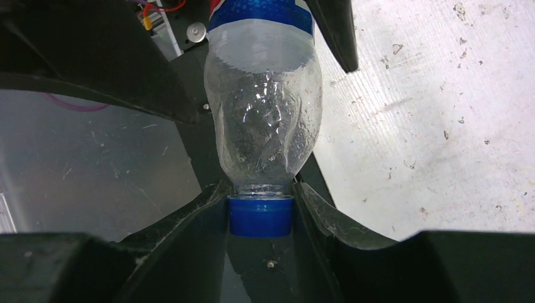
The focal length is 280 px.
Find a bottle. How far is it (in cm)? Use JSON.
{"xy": [262, 72], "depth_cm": 11.3}
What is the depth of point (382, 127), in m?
0.347
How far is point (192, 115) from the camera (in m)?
0.161
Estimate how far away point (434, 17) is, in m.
0.329
